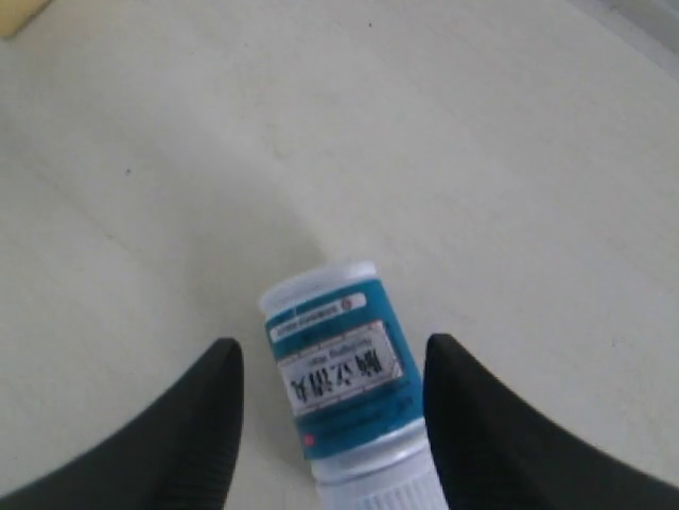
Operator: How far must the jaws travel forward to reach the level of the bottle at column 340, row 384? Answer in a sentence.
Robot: In the gripper's forward direction, the gap from the tips to the bottle at column 340, row 384 measures 11 mm.
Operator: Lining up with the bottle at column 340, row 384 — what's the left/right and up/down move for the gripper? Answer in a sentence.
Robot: Aiming the tool tip at the bottle at column 340, row 384 without moving forward requires 1 mm right and 11 mm down.
